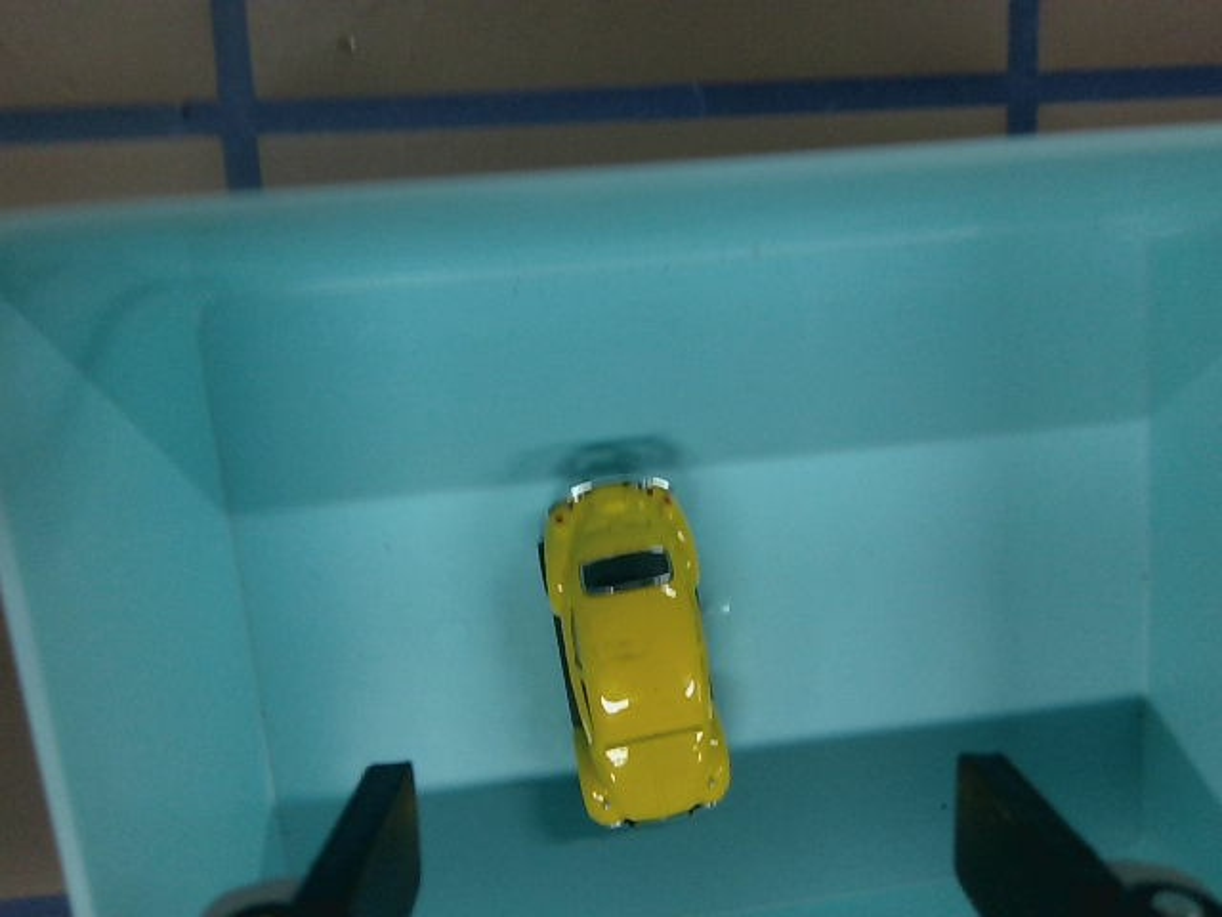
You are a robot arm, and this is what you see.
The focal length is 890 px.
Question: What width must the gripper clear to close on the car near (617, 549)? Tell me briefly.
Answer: Looks like 40 millimeters.

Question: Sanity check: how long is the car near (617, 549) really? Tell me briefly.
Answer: Best guess, 95 millimeters.

